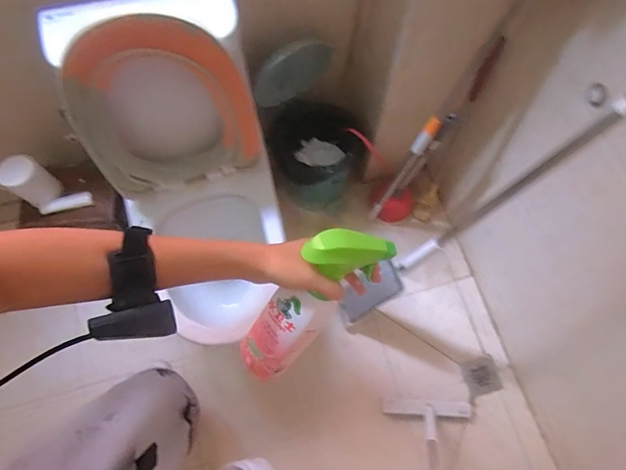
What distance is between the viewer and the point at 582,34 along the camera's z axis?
0.715m

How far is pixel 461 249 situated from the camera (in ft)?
4.424

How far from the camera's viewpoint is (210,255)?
0.390 meters

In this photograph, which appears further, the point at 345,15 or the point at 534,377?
the point at 534,377

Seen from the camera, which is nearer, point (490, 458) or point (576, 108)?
point (576, 108)

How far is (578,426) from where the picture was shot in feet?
3.578

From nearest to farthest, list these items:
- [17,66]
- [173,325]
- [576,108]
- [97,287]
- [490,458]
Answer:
[97,287]
[173,325]
[576,108]
[17,66]
[490,458]

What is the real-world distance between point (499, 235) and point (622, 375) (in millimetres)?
435

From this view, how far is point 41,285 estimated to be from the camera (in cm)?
31.8

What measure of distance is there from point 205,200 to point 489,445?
108.1cm

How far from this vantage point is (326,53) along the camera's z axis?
1055mm

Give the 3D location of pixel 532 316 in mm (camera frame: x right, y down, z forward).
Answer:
(627, 232, 1159)

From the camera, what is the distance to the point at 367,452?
1.156m

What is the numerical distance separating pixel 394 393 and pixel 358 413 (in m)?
0.124

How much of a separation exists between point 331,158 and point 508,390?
35.53 inches

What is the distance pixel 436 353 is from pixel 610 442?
47.0 centimetres

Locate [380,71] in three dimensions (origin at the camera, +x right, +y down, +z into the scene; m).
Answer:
(0.197, -0.479, 1.186)

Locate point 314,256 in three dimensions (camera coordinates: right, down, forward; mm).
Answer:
(1, 21, 389)

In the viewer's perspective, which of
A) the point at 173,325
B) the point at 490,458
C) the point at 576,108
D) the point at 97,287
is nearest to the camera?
the point at 97,287

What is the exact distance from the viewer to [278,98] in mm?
1172

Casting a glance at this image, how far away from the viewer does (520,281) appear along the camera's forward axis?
1.161 meters

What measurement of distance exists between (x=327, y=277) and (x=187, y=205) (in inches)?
29.42
